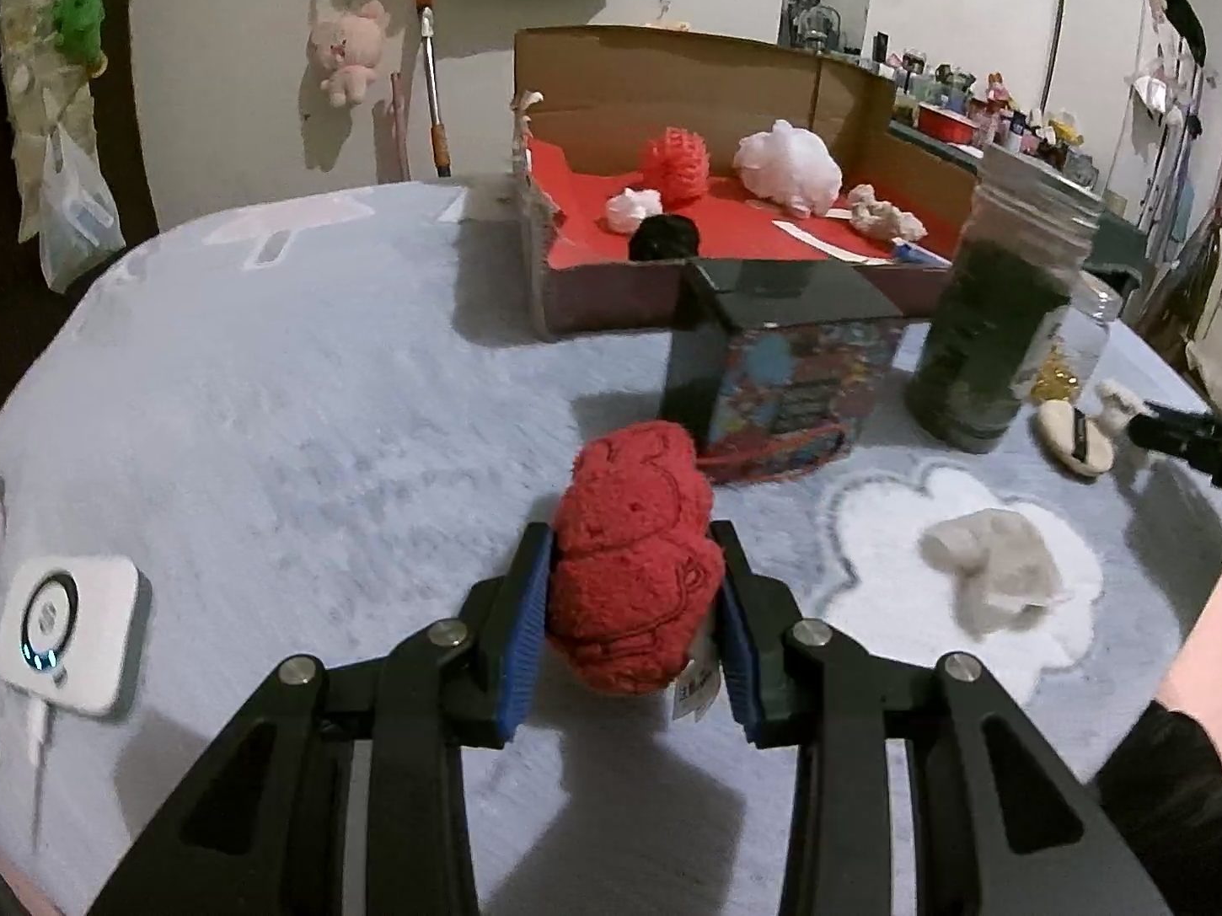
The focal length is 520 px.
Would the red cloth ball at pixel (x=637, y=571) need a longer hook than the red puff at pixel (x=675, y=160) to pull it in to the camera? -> no
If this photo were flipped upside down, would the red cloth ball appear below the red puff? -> no
